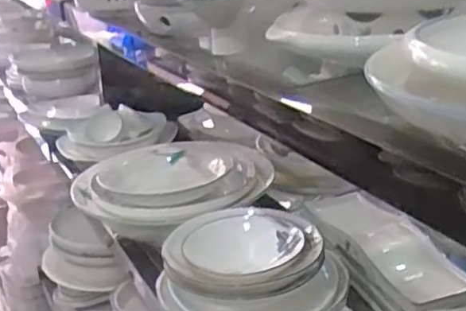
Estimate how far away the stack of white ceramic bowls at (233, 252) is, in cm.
90.6
